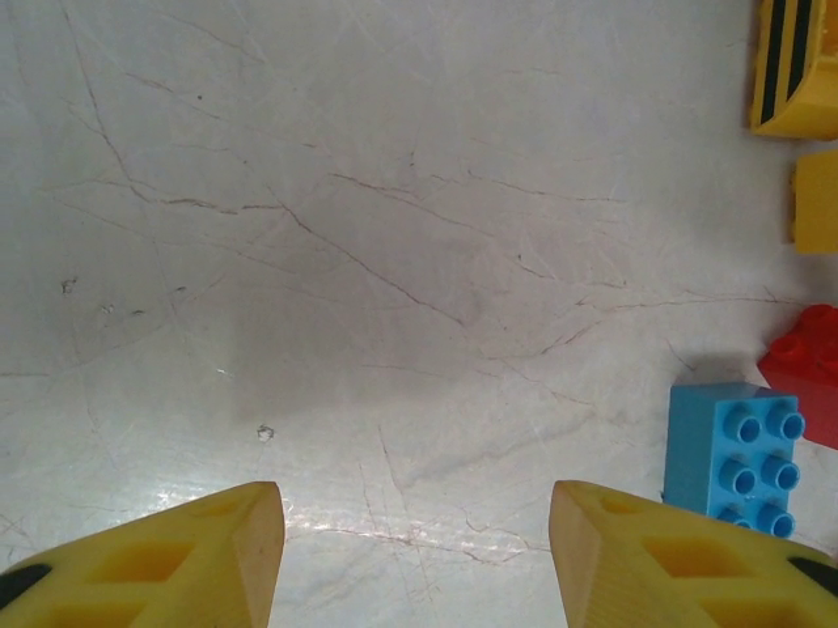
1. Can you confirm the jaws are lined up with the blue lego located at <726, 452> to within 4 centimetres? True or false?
false
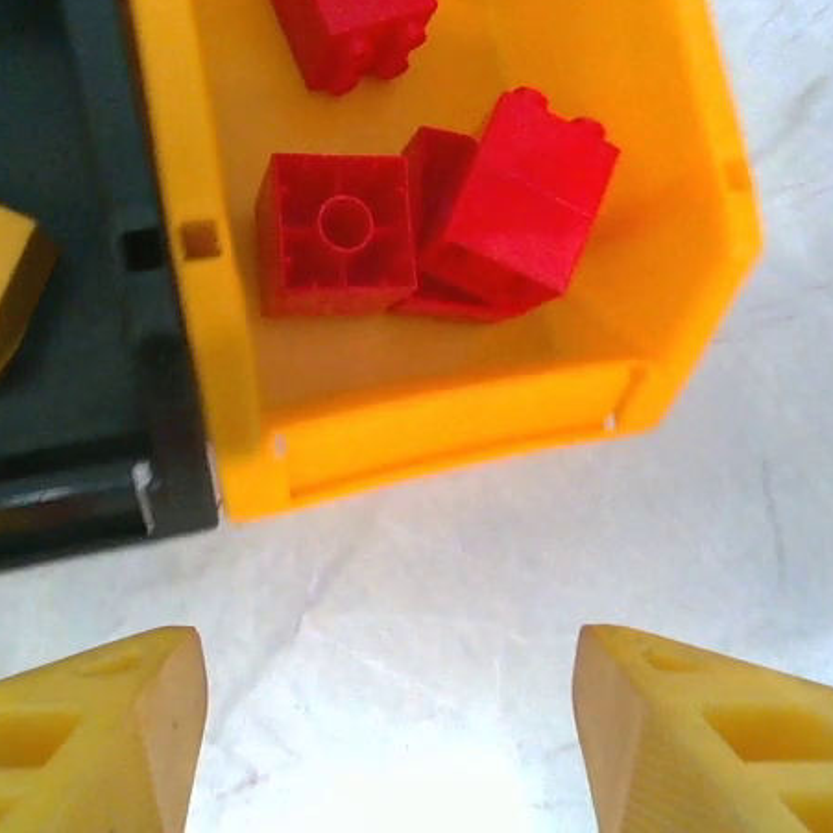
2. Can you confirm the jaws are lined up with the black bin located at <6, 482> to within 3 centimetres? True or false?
false
